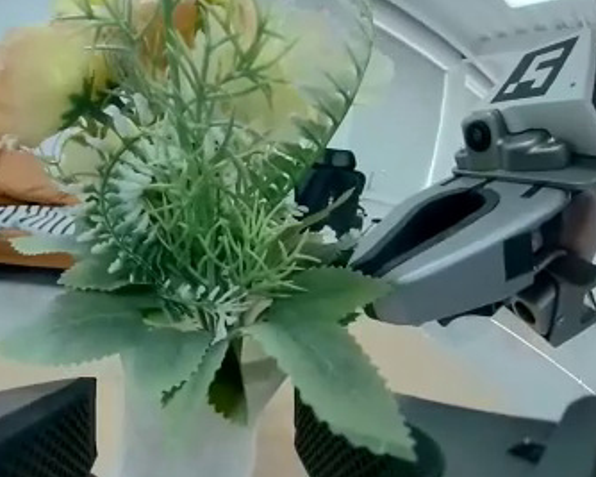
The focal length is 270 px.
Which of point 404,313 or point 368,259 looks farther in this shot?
point 368,259

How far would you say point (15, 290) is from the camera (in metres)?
0.88

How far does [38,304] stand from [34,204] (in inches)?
27.20

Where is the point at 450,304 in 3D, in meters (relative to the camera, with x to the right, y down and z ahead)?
(0.067, 0.027, 0.117)

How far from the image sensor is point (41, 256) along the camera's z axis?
3.048 feet

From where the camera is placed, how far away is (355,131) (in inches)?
98.48

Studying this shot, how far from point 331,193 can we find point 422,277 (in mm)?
1701

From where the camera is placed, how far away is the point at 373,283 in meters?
0.12

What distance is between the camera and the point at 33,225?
89.5cm

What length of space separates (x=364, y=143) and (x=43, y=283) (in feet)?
9.19

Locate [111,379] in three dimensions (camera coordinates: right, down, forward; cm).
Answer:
(-23.8, 19.8, 27.8)

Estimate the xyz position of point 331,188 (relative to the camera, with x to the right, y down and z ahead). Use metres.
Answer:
(0.216, -0.318, 1.788)

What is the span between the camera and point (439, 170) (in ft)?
11.03

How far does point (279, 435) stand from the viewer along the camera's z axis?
0.30 m

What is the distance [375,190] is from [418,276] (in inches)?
110.54

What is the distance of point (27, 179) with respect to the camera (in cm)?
105.9

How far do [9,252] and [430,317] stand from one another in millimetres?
1616

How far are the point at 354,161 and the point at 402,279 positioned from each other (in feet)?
6.49

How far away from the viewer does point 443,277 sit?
113mm
